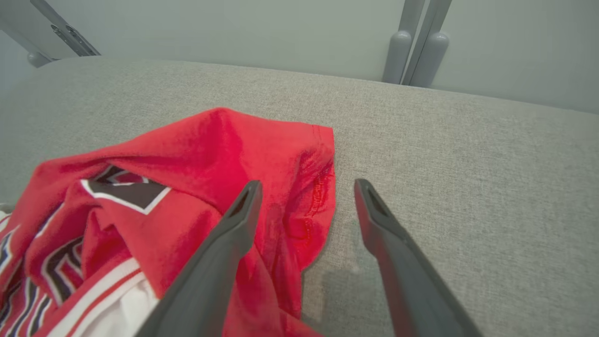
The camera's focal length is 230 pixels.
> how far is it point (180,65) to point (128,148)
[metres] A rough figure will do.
0.23 m
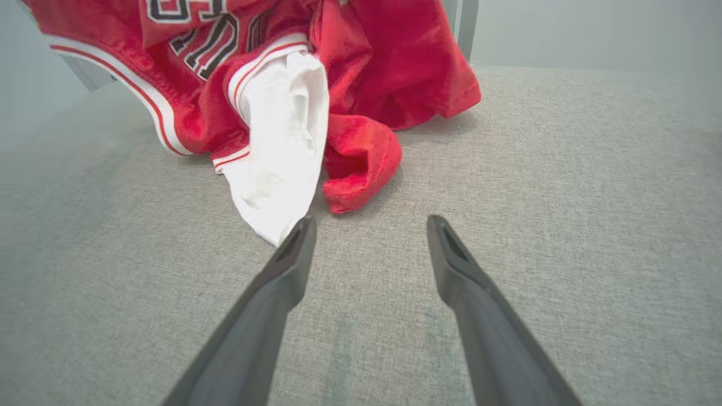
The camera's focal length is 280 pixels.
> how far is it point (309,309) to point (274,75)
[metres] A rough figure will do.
0.15 m
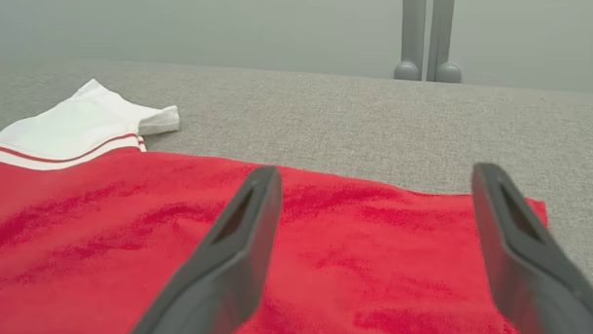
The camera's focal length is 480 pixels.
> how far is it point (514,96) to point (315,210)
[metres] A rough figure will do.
0.24 m
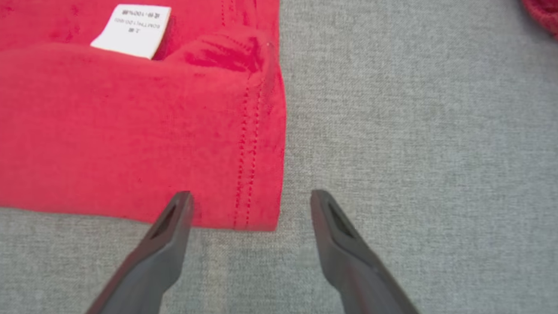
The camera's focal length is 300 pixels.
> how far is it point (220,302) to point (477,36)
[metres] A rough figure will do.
0.18 m
